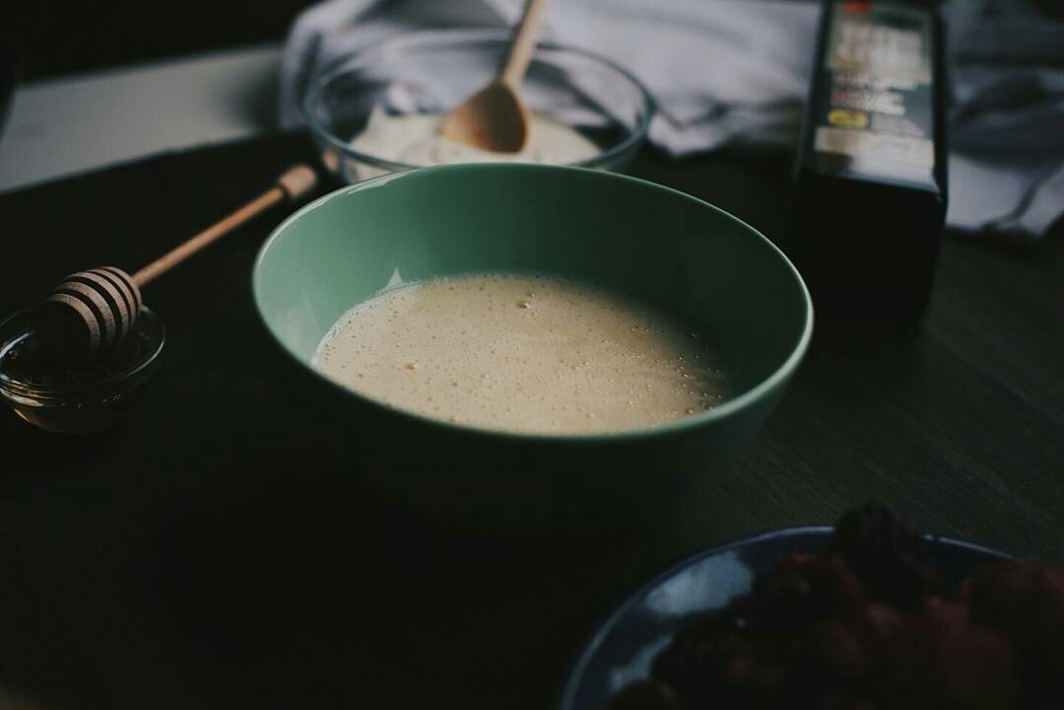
[request] Depth of the honey dipper handle located at [233, 220] from the viewer, in inches?
[reply] 26.5
[request] What's the depth to the wooden honey dipper, in inches?
[reply] 22.6
[request] How far away from the viewer does the bowl rim located at [523, 436] sit, in inches?
[reply] 18.1
[request] distance camera the glass bowl located at [460, 78]
Use inches.
[reply] 33.1
